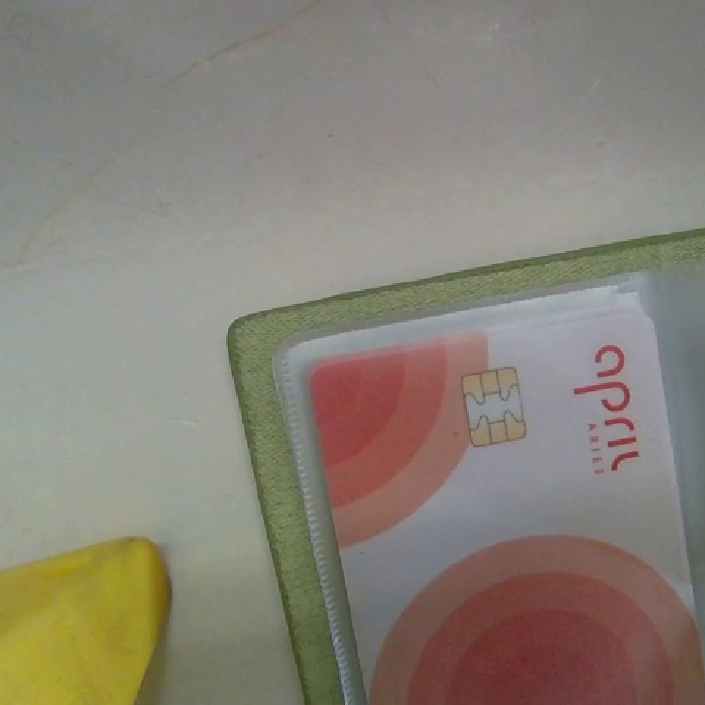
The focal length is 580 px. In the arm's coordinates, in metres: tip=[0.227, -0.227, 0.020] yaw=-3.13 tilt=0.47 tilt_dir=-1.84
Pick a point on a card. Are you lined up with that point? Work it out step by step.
Card: pixel (513, 498)
Going straight down, the gripper lands at: (449, 565)
Gap right in the picture ~ 0.011 m
Gap up in the picture ~ 0.011 m
Picture right, in the arm's axes = (cos(yaw), sin(yaw)) = (cos(-3.13), sin(-3.13)) = (-1.000, -0.012)
Picture up, in the arm's axes = (-sin(yaw), cos(yaw)) = (0.012, -1.000)
Move = gap right * picture right + gap up * picture up = 0.011 * (-1.000, -0.012) + 0.011 * (0.012, -1.000) = (-0.011, -0.011) m
Target = tip + move = (0.227, -0.227) + (-0.011, -0.011) = (0.216, -0.238) m
Length of the move = sqrt((-0.011)**2 + (-0.011)**2) = 0.016 m
Lined up (within 0.02 m)? 0.016 < 0.02, so yes
